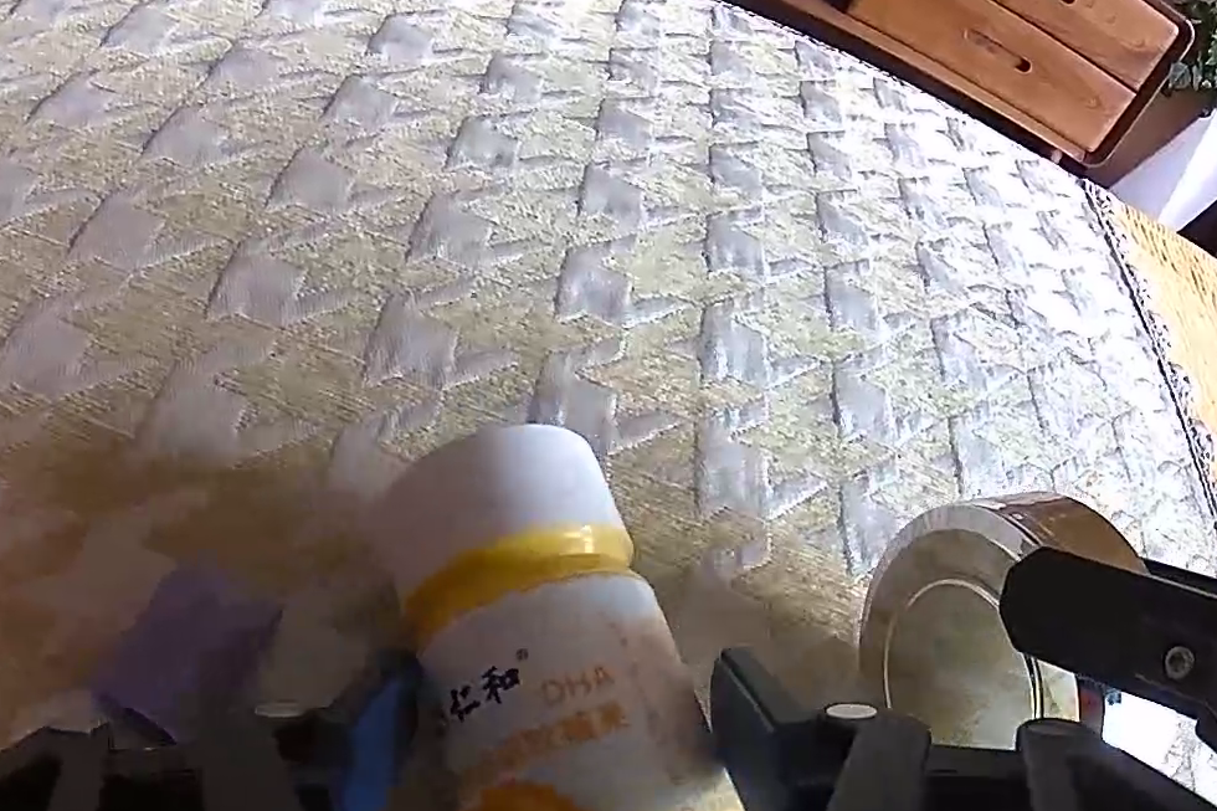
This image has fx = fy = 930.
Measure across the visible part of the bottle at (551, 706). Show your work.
Actual size ≈ 3.9 cm
Endpoints: (445, 740), (683, 665)
Size in the image = √((683 - 445)² + (740 - 665)²) = 250 px
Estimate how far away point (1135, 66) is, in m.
1.23
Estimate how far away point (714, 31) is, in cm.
39.6
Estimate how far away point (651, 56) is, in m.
0.36
